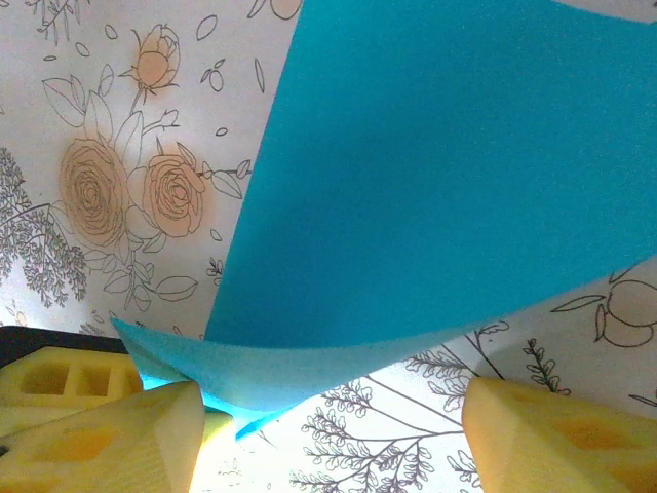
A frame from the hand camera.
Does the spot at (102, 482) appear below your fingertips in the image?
Yes.

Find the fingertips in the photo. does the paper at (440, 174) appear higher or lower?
Higher.

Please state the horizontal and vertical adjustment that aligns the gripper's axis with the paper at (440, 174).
2.2 centimeters to the right / 5.0 centimeters up.

